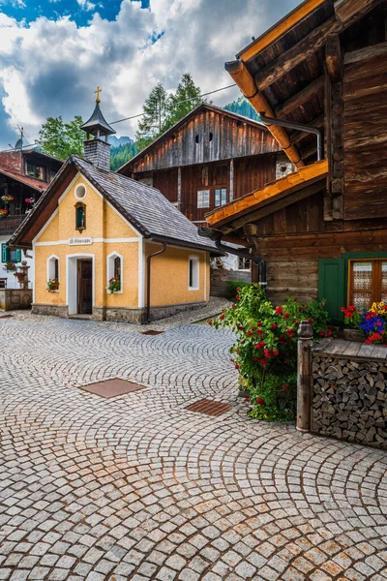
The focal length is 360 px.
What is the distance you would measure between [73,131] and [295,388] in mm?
35673

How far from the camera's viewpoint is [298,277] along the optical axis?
5.77 m

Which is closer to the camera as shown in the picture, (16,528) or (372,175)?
(16,528)

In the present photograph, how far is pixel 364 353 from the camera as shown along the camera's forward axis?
420cm

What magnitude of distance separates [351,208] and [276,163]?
1875cm

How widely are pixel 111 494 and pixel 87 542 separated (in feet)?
1.94

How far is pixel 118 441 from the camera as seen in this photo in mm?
4242

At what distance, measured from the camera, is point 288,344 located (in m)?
4.93

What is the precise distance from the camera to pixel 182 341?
10547 mm

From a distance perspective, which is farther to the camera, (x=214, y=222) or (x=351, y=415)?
(x=214, y=222)

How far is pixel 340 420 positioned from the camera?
14.2 feet

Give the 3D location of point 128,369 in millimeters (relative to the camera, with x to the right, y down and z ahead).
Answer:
(-1348, 1627, 7500)

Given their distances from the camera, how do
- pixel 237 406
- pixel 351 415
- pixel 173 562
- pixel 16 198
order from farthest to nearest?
pixel 16 198 > pixel 237 406 > pixel 351 415 > pixel 173 562

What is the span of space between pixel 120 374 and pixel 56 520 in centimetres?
432

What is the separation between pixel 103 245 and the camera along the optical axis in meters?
14.3

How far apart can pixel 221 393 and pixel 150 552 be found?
12.0 ft

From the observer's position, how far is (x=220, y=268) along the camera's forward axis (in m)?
21.4

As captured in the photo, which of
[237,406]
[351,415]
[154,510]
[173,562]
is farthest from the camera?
[237,406]

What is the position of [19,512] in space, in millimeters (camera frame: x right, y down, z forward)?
(-1403, 1793, 2936)

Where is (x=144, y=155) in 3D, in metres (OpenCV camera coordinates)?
(-3.39, -9.38, 25.25)

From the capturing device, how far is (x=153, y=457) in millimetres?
3869

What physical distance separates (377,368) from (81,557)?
3375 mm

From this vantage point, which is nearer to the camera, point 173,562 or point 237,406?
point 173,562
